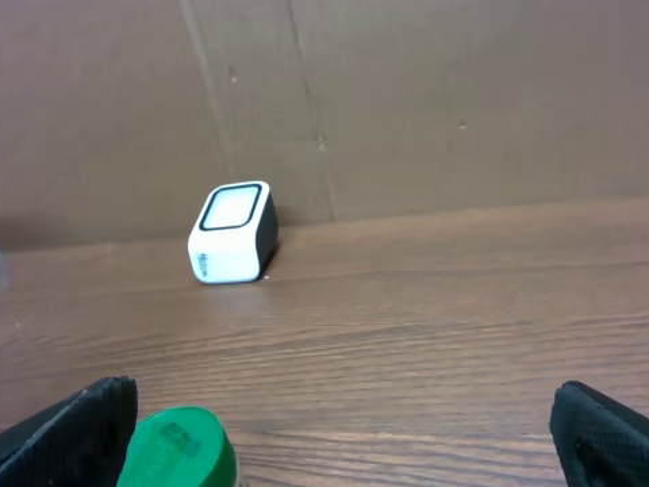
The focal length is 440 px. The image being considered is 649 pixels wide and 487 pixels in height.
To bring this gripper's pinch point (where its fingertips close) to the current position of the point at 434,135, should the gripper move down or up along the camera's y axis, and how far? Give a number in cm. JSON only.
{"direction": "up", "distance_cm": 17.6}

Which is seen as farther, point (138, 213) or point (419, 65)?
point (138, 213)

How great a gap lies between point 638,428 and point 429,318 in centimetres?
34.4

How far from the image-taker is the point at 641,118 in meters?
0.502

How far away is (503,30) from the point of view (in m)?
0.499

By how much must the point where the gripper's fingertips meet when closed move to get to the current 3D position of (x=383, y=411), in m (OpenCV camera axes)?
(0.039, 0.089, 0.226)

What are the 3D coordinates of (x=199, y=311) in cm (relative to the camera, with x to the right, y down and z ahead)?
(-14.1, 7.8, 50.5)

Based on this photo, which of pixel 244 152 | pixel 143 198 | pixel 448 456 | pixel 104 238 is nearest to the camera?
pixel 448 456

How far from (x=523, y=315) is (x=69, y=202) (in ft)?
2.432

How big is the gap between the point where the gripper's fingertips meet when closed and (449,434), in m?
0.232

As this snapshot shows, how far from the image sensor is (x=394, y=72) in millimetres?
549

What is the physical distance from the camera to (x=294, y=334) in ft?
1.403

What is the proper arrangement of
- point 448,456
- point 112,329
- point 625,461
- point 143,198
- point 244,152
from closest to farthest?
1. point 625,461
2. point 448,456
3. point 112,329
4. point 244,152
5. point 143,198

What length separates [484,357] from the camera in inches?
13.61

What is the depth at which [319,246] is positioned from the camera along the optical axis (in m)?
0.591

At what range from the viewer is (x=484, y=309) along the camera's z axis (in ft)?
1.312

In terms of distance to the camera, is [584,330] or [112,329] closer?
[584,330]

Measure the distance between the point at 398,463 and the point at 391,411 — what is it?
4.3 cm

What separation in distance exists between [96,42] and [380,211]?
0.469 metres

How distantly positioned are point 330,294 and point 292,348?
89mm

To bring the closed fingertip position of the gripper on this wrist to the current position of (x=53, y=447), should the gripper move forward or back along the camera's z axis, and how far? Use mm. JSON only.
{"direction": "back", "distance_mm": 22}

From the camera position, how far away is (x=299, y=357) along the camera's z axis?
39.5cm

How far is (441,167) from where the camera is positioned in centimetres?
58.7

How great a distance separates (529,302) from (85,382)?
0.426 meters

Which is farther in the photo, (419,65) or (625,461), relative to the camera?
(419,65)

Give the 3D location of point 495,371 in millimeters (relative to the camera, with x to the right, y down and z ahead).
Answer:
(132, 99, 332)

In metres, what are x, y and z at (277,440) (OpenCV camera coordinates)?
(-0.033, 0.142, 0.318)
